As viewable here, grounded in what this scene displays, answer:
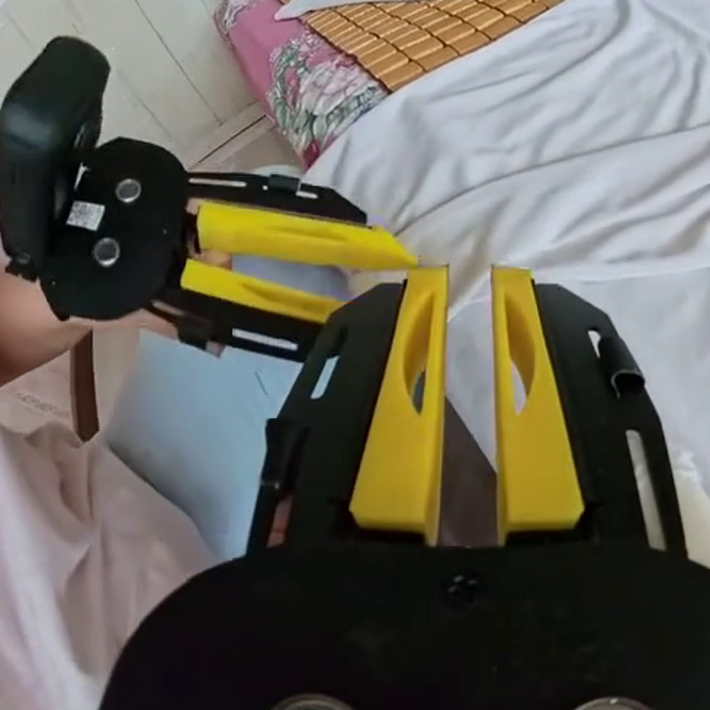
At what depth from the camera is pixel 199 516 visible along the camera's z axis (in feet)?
0.95

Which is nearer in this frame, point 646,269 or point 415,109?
point 646,269

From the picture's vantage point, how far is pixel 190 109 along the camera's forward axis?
42.80 inches

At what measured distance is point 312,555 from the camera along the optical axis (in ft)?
0.19

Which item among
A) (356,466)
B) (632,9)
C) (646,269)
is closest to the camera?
(356,466)

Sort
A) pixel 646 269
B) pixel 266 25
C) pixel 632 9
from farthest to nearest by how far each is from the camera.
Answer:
1. pixel 266 25
2. pixel 632 9
3. pixel 646 269

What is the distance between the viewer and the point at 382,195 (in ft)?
0.81

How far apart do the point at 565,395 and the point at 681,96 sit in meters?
0.27

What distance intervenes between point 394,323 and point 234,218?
100 mm

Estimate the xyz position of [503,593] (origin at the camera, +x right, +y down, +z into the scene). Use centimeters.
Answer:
(1.7, 3.3, 4.8)

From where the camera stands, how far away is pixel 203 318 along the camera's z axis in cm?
15.0

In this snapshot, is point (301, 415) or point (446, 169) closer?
point (301, 415)

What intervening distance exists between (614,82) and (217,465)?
407mm

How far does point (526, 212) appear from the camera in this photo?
19.6 centimetres

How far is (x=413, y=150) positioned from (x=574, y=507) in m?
0.24

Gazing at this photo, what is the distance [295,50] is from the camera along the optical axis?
1.291 ft

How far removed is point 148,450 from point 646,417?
33.0 cm

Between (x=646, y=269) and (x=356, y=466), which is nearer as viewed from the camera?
(x=356, y=466)

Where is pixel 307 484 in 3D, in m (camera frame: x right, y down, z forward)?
(-0.009, 0.022, 0.072)

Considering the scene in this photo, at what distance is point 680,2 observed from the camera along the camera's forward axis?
196 millimetres

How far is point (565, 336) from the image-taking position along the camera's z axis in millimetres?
81

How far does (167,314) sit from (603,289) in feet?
0.63

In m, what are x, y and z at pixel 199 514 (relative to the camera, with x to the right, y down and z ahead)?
(-0.117, 0.118, 0.290)
